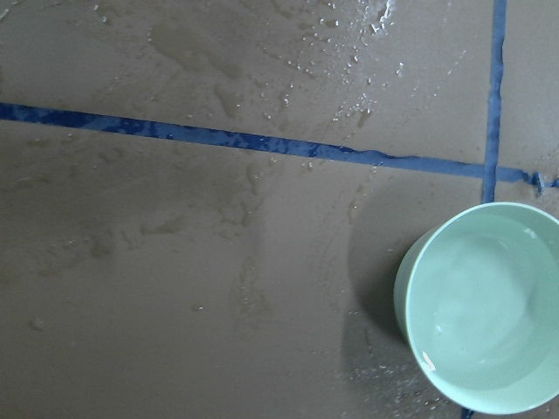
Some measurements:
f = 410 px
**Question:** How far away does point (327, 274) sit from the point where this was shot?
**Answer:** 0.26 m

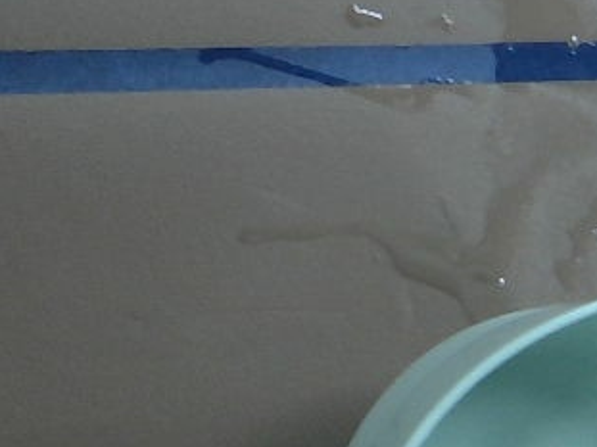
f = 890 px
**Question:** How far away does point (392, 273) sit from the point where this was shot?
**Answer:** 0.22 m

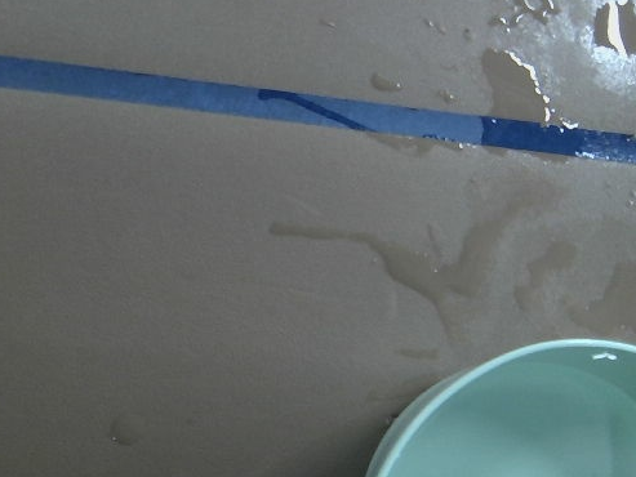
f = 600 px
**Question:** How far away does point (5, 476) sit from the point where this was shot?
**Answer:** 0.17 m

